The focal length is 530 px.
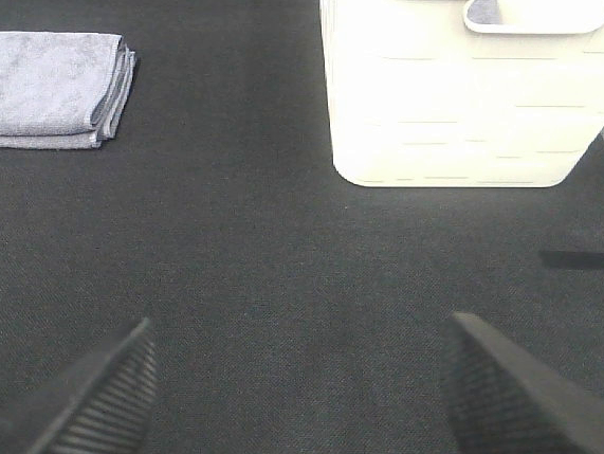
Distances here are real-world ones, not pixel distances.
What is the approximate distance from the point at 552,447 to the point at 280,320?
0.308 m

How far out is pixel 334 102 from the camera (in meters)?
0.456

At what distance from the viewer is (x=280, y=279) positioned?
0.403 meters

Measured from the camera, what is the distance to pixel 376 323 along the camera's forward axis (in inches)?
15.03

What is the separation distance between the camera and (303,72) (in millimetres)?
562

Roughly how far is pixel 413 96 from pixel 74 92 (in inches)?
12.87

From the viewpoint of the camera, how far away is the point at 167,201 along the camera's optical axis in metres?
0.449

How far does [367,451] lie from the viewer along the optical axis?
1.077ft

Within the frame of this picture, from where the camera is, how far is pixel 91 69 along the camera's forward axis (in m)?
0.532

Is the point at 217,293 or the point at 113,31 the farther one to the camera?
the point at 113,31

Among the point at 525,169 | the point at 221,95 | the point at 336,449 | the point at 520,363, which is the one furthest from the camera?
the point at 221,95

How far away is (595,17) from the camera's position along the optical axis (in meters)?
0.323

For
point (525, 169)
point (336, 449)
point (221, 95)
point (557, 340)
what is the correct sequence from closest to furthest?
point (336, 449) < point (557, 340) < point (525, 169) < point (221, 95)

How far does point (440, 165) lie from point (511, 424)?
36.1 centimetres

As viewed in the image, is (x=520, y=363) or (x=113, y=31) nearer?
(x=520, y=363)

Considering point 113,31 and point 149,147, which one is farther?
point 113,31

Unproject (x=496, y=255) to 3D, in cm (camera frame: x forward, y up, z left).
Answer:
(42.0, -2.2, -15.3)

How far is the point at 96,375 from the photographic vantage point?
9.1cm

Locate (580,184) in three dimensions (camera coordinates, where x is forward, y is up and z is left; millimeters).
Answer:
(468, 37, -243)

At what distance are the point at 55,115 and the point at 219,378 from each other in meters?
0.291

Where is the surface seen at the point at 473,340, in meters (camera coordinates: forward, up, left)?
(0.106, -0.022, -0.034)

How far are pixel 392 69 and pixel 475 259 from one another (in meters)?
0.164

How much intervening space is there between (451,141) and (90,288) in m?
0.294
